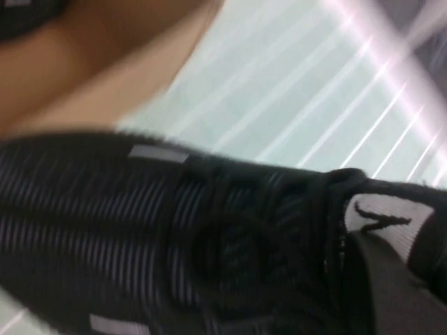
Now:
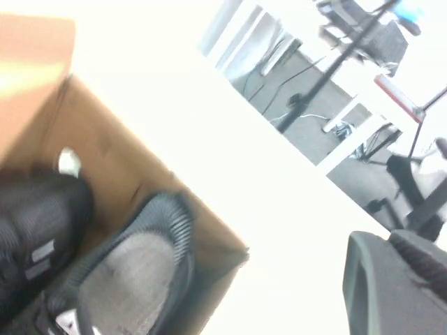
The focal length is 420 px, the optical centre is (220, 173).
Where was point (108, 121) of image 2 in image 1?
out of view
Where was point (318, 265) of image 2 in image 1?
[313, 127]
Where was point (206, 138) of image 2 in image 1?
out of view
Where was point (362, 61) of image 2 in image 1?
out of view
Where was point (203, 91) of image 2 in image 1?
out of view
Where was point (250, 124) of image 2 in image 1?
out of view
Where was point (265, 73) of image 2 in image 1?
out of view
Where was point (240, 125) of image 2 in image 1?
out of view
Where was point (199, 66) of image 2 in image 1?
out of view
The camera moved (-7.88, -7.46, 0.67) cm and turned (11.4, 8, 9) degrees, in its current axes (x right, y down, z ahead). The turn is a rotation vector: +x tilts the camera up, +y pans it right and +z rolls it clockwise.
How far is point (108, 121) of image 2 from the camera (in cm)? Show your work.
Same point in image 1: out of view, so can't triangulate
Depth by eye ≈ 32.7 cm
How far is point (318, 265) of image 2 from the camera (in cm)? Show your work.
Same point in image 1: (313, 127)
Lens distortion: small
Corrected for the turn = (313, 127) rotated by (-11.4, -8, -9) degrees = (251, 202)
Shift in x = 251 − 318 = -67 px
Pixels from centre = 251 − 220 = 31 px
Depth = (focal length × move right − pixels from centre × move ahead) ÷ shift = (420 × (-7.88) − 31 × 0.67) ÷ (-67) = (-3309.6 − 20.77) ÷ (-67) = -3330.37 ÷ (-67) = 49.7 cm
